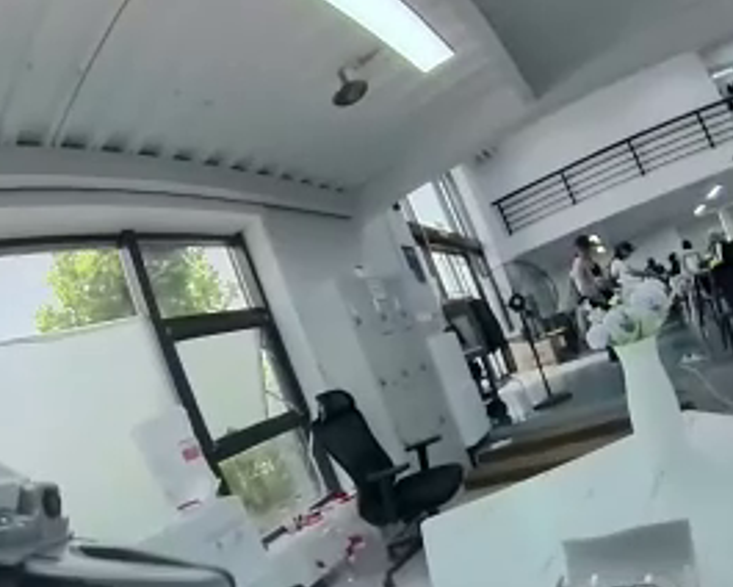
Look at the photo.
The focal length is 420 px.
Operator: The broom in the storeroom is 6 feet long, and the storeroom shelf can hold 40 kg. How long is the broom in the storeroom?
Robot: 6 feet
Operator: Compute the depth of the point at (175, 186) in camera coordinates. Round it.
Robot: approximately 2.6 m
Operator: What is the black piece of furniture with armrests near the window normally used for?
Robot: Sitting on
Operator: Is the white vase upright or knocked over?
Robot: Upright
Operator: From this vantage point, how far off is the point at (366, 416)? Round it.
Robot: approximately 2.8 m
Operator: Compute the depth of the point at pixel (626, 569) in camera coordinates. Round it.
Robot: approximately 0.4 m
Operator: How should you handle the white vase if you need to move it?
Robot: Grip it gently around its body and keep it upright so the flowers don't fall out.
